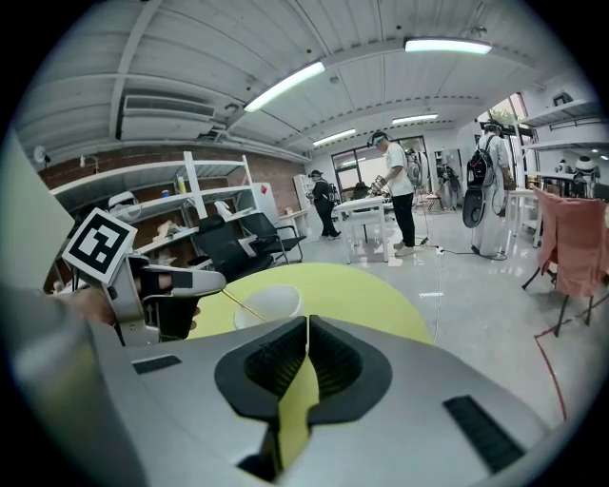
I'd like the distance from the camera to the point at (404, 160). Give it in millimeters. 1502 mm.
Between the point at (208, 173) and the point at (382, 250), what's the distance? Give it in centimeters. Just about 334.5 cm.
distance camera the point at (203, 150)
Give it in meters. Close to 2.238 m.
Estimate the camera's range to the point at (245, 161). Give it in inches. Its depth is about 92.7 in.
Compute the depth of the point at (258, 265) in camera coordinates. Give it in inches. That's 60.5 in.
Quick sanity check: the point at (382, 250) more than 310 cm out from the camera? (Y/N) N
